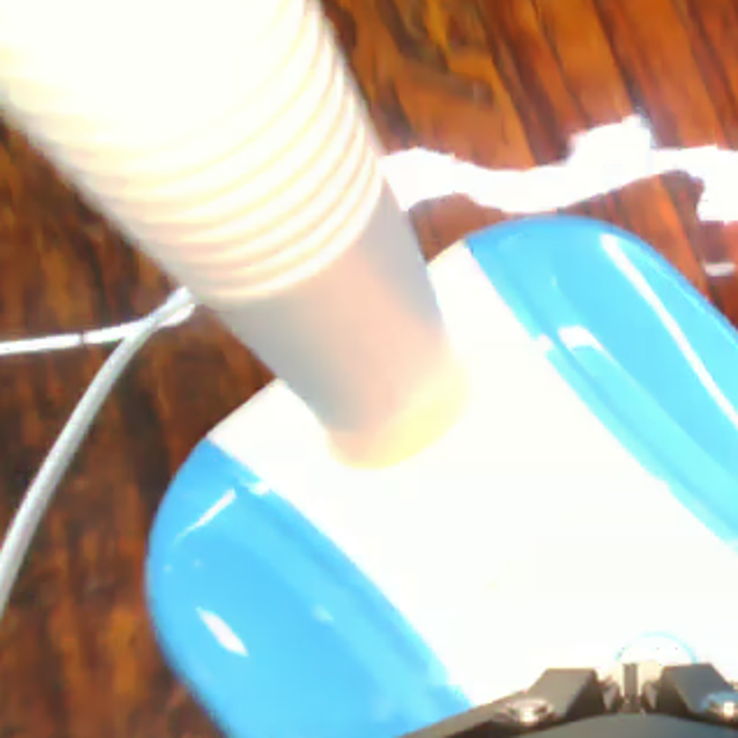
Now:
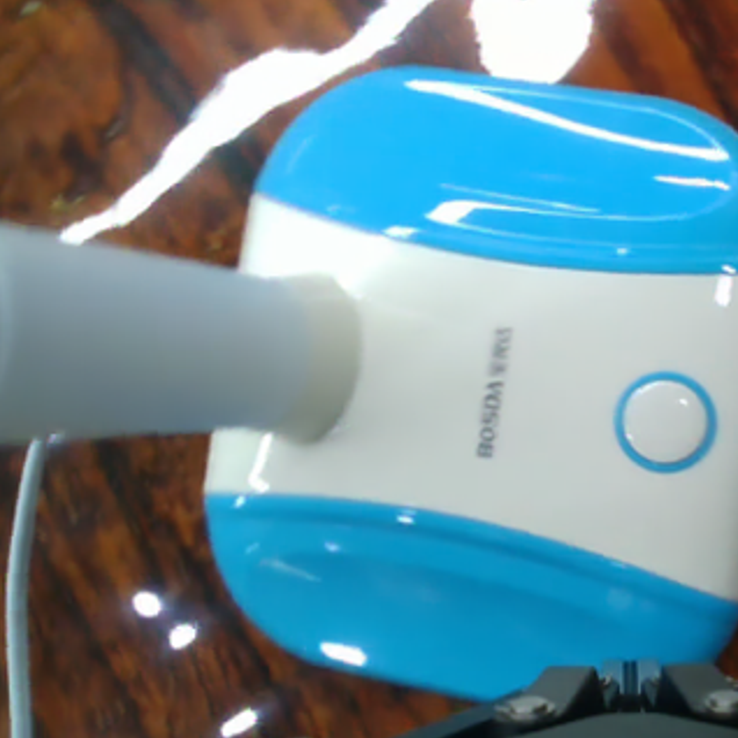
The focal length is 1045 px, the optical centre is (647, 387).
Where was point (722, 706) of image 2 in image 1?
on the gripper
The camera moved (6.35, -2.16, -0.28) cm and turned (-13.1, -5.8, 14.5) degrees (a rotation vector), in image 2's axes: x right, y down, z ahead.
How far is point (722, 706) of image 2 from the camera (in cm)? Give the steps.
In image 1: it moves with the camera, so can't triangulate
Estimated depth ≈ 13.5 cm
